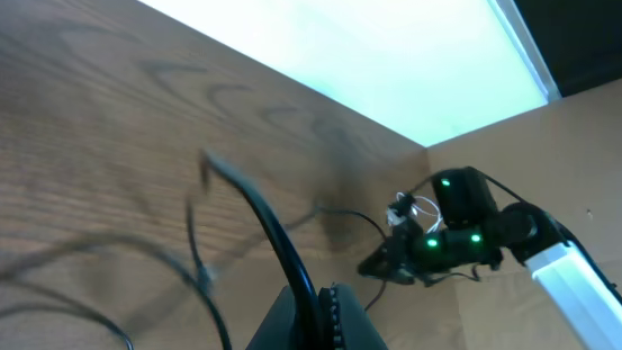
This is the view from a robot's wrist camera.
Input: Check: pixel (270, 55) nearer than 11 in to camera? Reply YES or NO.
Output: NO
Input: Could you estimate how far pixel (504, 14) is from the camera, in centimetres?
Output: Pixel (504, 14) sits 61.8 cm from the camera.
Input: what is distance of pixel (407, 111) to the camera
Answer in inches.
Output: The distance between the lens and pixel (407, 111) is 35.9 in.
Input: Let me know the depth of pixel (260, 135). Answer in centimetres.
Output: In camera coordinates, pixel (260, 135) has a depth of 61.1 cm.
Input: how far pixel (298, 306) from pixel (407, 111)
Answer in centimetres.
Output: Going straight from pixel (298, 306) to pixel (407, 111) covers 89.0 cm.
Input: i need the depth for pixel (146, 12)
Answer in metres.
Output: From the viewpoint of this photo, pixel (146, 12) is 0.508 m away.
